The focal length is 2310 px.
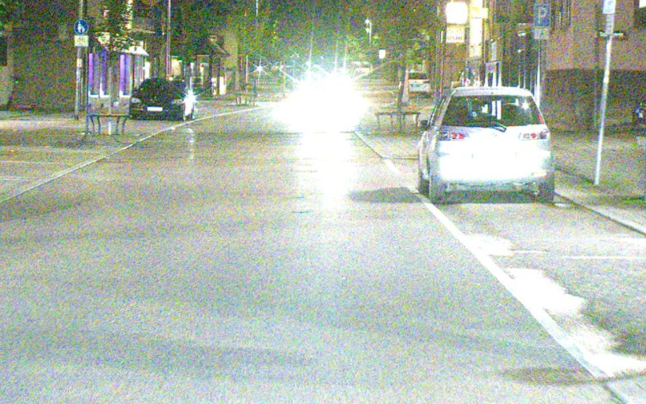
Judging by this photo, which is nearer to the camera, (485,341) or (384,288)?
(485,341)

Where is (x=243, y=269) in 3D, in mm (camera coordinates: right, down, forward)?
(-692, 582, 20210)

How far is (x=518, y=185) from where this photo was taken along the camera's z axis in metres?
30.6

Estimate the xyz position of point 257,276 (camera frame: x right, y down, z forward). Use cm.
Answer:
(-55, 62, 1946)

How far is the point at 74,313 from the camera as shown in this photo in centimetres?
1638

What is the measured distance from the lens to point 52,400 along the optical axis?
11.8 meters

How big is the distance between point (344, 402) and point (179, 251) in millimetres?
10124

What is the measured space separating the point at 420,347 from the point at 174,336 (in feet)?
5.31

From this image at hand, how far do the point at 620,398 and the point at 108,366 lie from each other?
3021 millimetres

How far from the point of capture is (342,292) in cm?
1800

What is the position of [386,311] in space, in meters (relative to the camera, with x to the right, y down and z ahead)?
(0.46, 0.78, 16.59)

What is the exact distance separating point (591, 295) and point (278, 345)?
414 centimetres

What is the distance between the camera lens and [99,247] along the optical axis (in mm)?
22757

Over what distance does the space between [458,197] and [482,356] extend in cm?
1644

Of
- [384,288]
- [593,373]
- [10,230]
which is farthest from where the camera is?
[10,230]

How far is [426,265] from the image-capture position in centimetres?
2052

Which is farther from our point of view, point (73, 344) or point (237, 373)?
point (73, 344)

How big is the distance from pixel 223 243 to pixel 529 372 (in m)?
10.0

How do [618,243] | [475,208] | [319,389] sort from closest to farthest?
[319,389]
[618,243]
[475,208]

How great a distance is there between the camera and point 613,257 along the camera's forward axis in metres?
21.3

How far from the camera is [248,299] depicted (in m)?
17.5

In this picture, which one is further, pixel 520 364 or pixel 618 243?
pixel 618 243

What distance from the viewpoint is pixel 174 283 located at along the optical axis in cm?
1882
